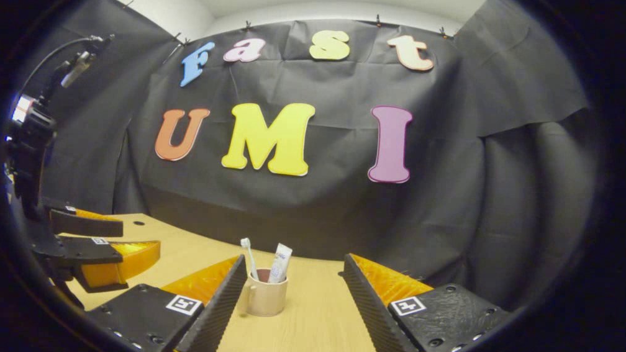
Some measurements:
[request] Checking: how far is the spot at x=379, y=164 from my camera right now?
[reply] about 0.639 metres
[request] What's the depth of the spot at x=344, y=231 in this frame?
[reply] about 0.707 metres
[request] How far does the spot at x=139, y=210 lie from the point of view of this shot?
[reply] about 0.811 metres
[request] What is the true 3D distance from the spot at x=333, y=265 to the spot at x=379, y=164?
[reply] about 0.447 metres
